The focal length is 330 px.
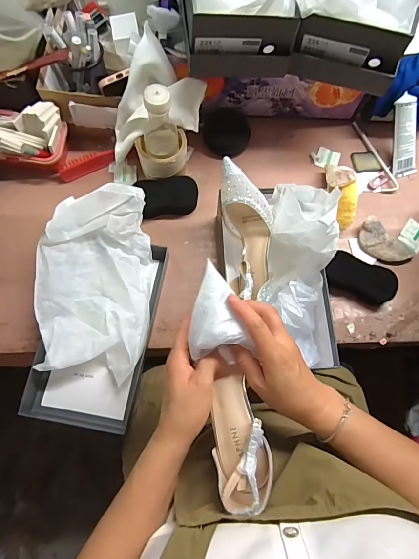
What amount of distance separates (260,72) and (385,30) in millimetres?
201

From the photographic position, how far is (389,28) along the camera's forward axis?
1.491 feet

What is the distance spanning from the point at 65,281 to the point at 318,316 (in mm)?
419

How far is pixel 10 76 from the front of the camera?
57.4 cm

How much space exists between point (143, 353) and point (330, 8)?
0.57 meters

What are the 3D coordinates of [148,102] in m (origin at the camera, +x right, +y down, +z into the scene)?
(-0.088, -0.258, 0.485)

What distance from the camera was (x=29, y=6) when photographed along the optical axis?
1.939ft

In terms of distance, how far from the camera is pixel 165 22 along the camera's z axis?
55.4cm

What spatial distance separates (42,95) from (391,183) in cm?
66.9

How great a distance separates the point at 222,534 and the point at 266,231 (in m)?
0.39

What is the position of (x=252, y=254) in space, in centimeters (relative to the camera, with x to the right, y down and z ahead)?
(7.0, -4.0, 53.6)

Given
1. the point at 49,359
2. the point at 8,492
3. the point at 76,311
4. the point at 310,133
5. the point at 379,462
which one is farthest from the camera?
the point at 8,492

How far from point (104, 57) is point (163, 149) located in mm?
217

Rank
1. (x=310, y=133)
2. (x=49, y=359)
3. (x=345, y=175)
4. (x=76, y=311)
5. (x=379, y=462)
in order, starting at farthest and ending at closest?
(x=310, y=133), (x=345, y=175), (x=76, y=311), (x=49, y=359), (x=379, y=462)

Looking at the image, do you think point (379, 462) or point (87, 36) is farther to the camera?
point (87, 36)

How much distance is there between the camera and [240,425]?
0.36 m

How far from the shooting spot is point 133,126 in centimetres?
58.0

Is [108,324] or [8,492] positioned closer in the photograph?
[108,324]

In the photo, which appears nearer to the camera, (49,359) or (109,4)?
(49,359)

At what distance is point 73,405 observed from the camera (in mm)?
531

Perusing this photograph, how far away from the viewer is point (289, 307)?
0.45 metres

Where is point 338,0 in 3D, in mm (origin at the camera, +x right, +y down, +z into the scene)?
(170, -368, 440)

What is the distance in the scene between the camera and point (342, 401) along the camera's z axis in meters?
0.36
